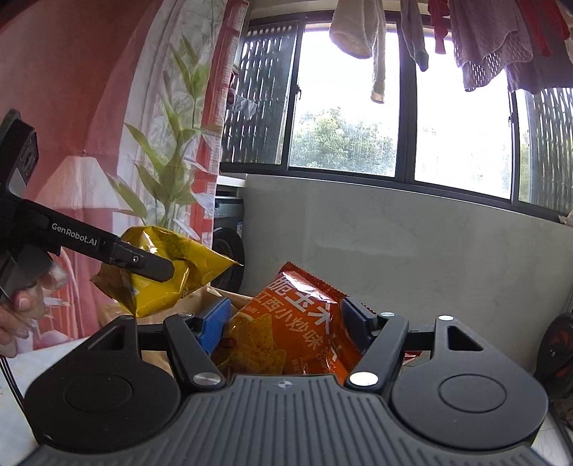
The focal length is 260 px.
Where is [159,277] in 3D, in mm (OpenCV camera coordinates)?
(-99, 32, 194)

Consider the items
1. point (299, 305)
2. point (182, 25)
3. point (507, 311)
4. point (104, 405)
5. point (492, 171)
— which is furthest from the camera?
point (492, 171)

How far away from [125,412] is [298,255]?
1.485m

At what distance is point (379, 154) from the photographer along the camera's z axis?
144.9 cm

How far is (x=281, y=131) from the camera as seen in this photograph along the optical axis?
5.476 ft

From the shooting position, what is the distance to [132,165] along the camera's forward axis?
1.927ft

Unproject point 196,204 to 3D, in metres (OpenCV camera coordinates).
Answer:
(-0.282, -0.103, 0.822)

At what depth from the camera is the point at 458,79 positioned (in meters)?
1.190

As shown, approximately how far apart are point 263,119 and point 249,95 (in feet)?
0.839

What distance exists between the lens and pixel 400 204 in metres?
1.295

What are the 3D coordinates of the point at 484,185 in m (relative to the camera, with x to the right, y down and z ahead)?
(1.170, -0.302, 1.228)

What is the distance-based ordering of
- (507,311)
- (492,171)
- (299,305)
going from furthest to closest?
(492,171), (507,311), (299,305)

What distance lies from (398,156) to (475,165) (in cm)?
48.6

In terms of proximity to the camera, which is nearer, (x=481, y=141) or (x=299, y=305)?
(x=299, y=305)

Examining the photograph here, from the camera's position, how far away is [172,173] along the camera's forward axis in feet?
2.340

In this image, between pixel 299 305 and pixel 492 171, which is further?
pixel 492 171

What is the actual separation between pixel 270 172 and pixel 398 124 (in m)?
0.847

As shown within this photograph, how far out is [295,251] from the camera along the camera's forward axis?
1522mm

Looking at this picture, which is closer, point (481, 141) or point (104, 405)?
point (104, 405)

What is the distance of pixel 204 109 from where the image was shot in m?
0.762

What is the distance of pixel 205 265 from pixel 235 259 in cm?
125.9

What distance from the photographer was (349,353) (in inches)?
4.58

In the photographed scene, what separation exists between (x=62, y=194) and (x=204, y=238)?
1.669ft
